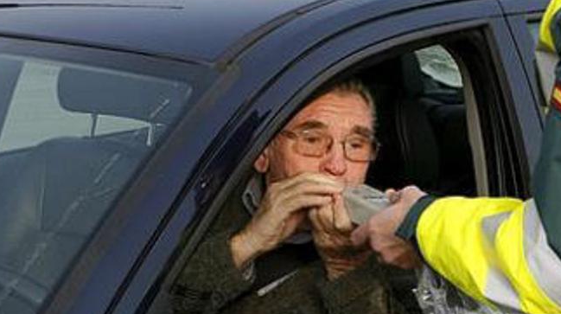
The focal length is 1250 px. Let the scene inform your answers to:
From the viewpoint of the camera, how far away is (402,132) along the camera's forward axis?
2778 millimetres

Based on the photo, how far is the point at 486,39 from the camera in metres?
2.36

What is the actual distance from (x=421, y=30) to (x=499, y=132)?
35 centimetres

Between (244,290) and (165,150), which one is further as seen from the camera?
(244,290)

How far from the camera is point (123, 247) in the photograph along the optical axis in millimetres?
1589

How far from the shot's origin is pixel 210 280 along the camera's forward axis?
2.00 metres

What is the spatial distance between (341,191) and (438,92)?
73 cm

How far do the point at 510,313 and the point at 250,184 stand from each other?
613 mm

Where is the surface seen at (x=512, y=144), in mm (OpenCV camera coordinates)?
(445, -23, 2384)

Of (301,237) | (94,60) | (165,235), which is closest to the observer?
(165,235)

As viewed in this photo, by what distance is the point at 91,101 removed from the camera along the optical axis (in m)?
1.95

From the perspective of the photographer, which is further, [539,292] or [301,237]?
[301,237]

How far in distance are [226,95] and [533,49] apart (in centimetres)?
87

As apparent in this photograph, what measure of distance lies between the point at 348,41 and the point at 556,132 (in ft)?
1.49

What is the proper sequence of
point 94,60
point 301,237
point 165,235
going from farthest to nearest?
point 301,237 → point 94,60 → point 165,235

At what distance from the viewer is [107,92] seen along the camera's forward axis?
192 cm

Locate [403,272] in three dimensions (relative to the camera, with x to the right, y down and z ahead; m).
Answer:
(0.22, 0.20, 2.20)

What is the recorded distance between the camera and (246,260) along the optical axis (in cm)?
220

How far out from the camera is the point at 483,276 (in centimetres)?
174

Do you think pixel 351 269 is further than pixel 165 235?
Yes

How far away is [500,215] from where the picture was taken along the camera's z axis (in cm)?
176

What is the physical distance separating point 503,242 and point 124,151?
552mm

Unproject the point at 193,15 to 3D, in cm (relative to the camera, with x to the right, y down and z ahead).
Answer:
(-14, -23, 200)
